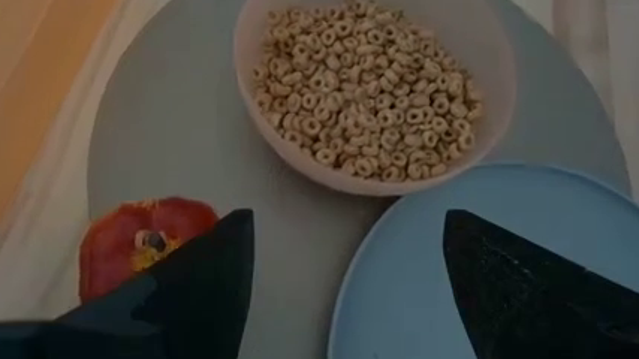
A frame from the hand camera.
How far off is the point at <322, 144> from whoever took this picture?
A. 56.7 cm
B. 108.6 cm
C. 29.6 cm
C
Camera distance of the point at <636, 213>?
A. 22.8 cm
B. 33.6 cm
B
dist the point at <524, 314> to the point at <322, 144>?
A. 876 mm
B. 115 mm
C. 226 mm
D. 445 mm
C
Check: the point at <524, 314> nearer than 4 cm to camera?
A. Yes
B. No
B
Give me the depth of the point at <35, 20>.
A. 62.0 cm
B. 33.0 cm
B
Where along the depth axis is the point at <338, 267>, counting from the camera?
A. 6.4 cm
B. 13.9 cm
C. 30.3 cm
C
